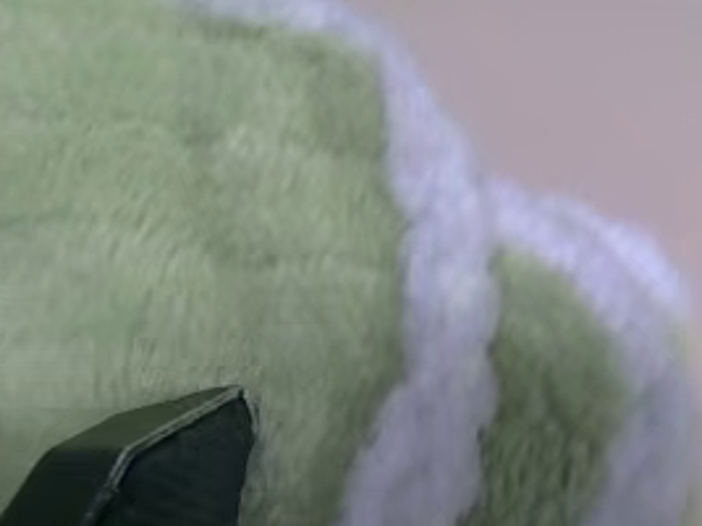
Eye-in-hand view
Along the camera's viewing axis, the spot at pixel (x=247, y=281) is 4 in out.
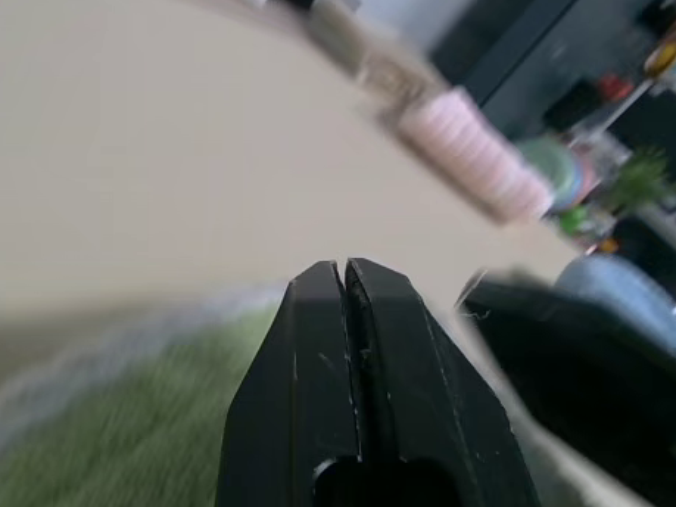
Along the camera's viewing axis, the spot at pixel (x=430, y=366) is 3 in out.
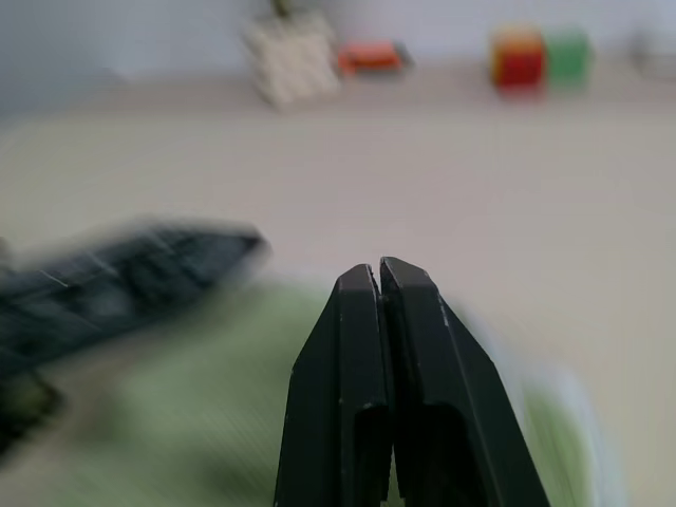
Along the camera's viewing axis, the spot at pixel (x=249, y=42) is 19 in out.
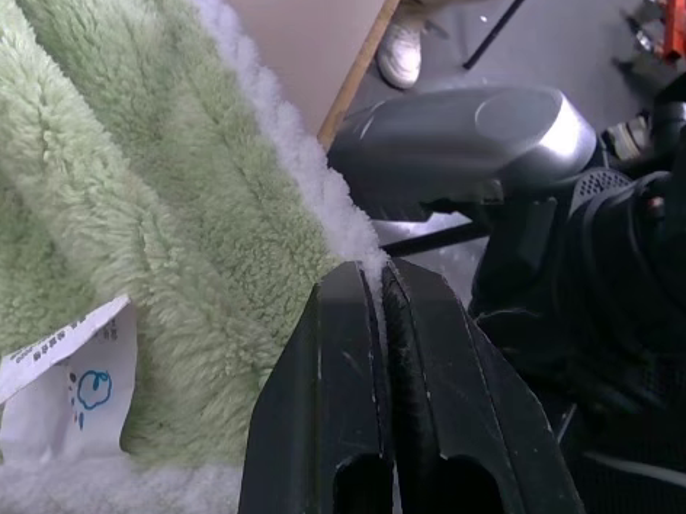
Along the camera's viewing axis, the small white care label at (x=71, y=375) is 4 in out.
